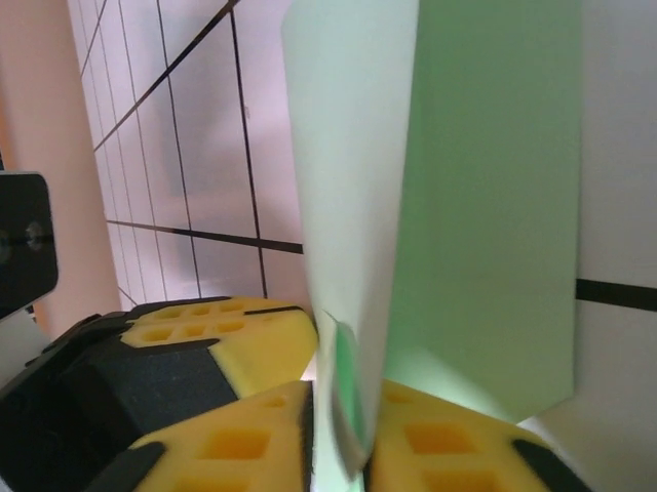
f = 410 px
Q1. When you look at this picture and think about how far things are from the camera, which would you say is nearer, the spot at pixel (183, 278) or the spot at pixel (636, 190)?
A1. Of the spot at pixel (636, 190) and the spot at pixel (183, 278), the one nearer the lens is the spot at pixel (636, 190).

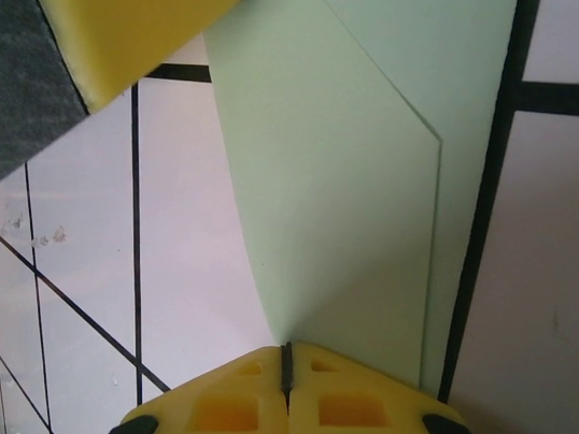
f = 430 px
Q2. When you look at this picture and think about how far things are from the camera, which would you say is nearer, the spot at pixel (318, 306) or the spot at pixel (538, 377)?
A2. Of the spot at pixel (538, 377) and the spot at pixel (318, 306), the one nearer the lens is the spot at pixel (538, 377).

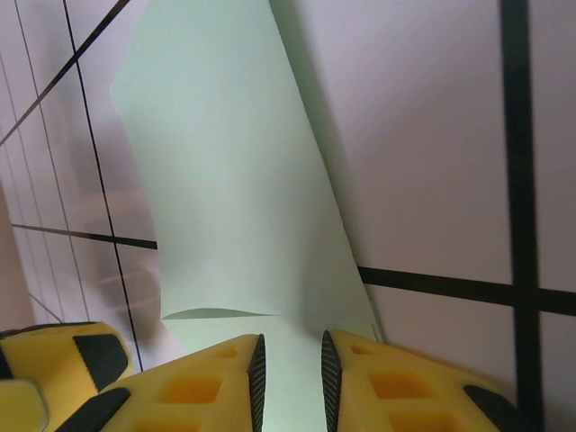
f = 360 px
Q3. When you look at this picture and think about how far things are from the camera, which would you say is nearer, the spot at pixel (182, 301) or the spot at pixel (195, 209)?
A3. Of the spot at pixel (195, 209) and the spot at pixel (182, 301), the one nearer the lens is the spot at pixel (195, 209).

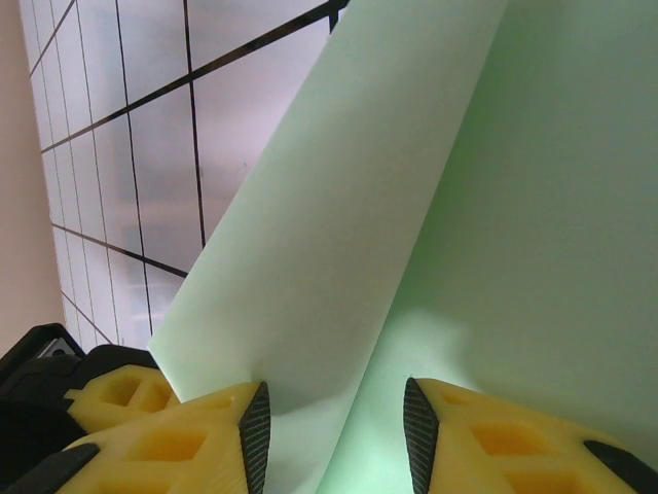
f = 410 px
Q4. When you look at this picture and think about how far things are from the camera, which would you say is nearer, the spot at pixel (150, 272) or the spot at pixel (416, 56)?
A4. Of the spot at pixel (416, 56) and the spot at pixel (150, 272), the one nearer the lens is the spot at pixel (416, 56).

